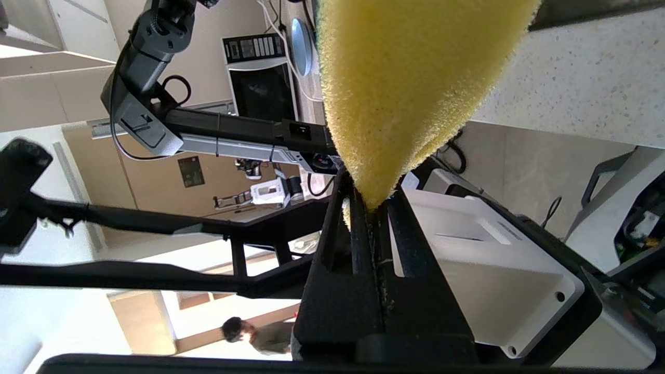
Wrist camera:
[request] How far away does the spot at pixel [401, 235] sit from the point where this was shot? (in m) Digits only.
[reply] 0.099
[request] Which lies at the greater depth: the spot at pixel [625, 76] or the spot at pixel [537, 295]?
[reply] spot at pixel [537, 295]
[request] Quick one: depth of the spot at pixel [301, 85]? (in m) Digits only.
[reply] 1.497
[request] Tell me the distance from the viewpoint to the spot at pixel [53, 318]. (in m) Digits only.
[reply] 2.299
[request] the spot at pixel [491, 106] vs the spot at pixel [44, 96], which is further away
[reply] spot at pixel [44, 96]
